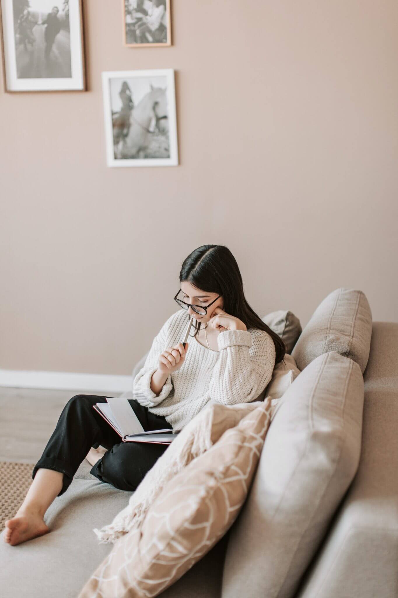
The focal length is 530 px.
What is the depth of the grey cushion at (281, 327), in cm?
197.0
